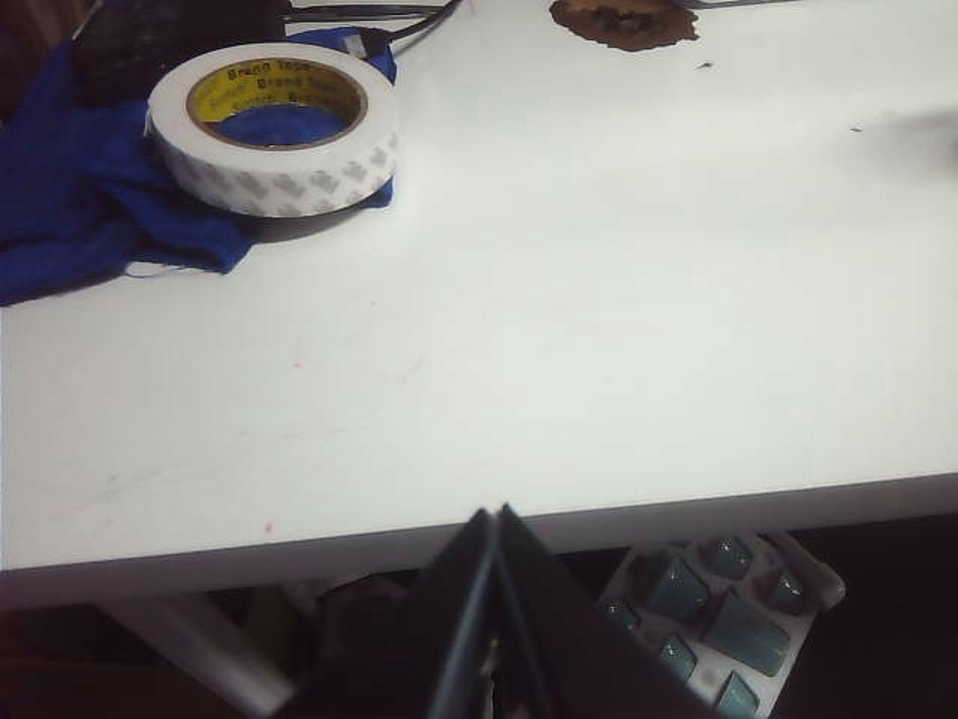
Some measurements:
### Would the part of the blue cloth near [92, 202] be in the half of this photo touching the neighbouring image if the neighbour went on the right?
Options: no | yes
no

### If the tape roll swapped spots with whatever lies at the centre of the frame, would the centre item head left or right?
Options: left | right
left

